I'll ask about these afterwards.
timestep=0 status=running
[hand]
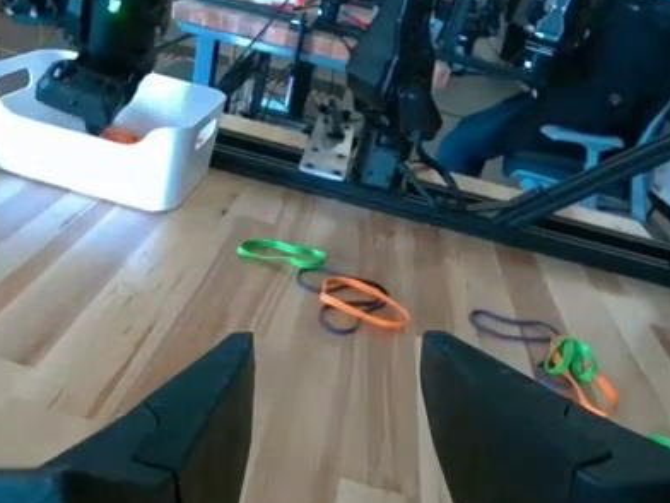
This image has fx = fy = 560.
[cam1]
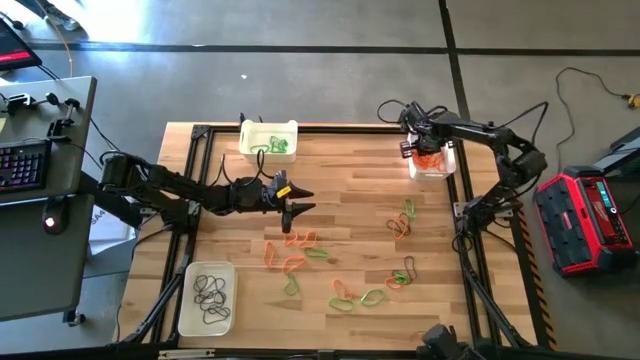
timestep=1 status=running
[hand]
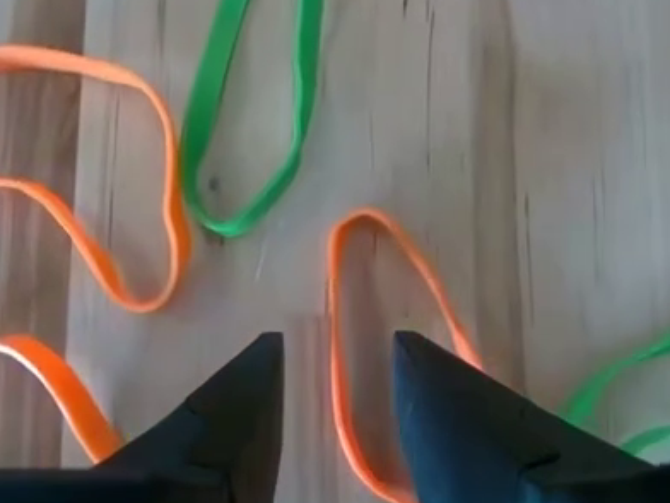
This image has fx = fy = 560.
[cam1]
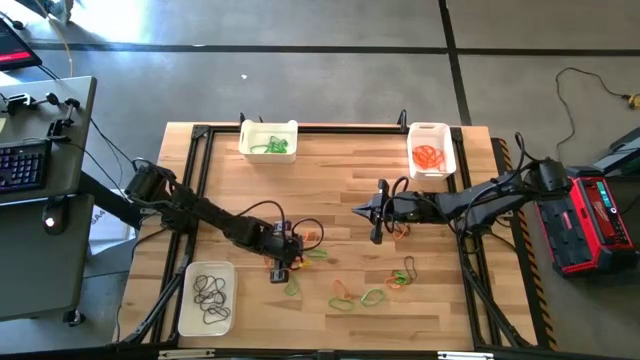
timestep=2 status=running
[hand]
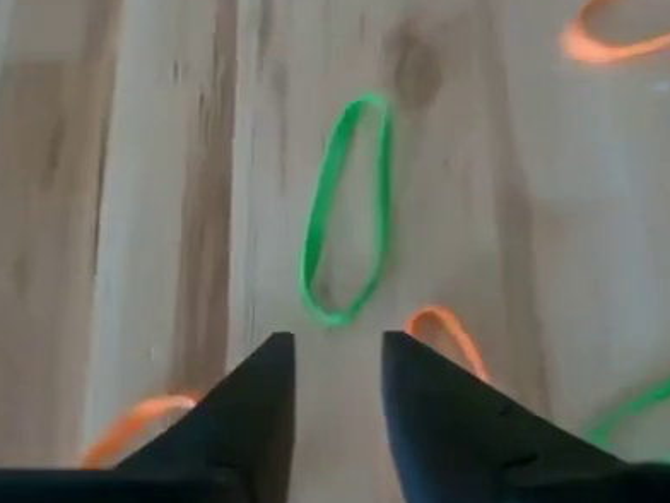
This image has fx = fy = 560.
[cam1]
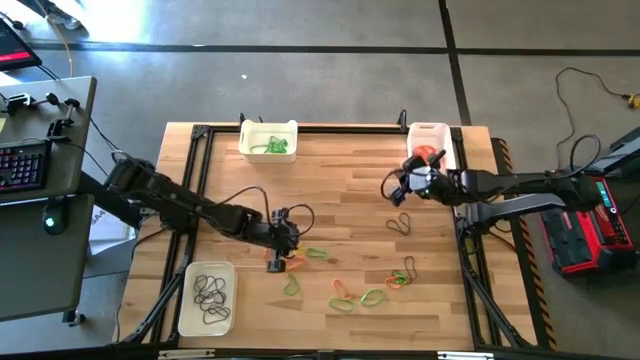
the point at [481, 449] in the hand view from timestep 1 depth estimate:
6.9 cm
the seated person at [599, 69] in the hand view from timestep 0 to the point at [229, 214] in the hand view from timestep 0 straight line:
153.9 cm
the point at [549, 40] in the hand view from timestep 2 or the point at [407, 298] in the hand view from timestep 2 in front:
the point at [407, 298] in the hand view from timestep 2
